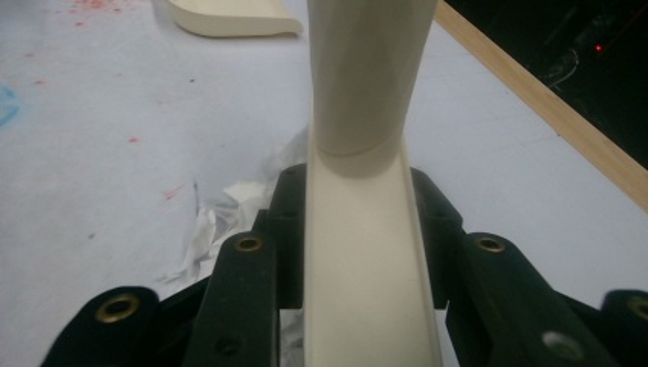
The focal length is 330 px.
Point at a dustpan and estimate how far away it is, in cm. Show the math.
Position in the image: (213, 19)
Endpoints: (174, 18), (295, 18)
Span in the image = 295 - 174 = 121 px
Actual span ≈ 9.2 cm
Distance from the camera = focal length × actual span / span in the image = 330 × 9.2 / 121 = 25.1 cm
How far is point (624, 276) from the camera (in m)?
0.19
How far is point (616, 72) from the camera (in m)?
1.37
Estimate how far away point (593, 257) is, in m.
0.20
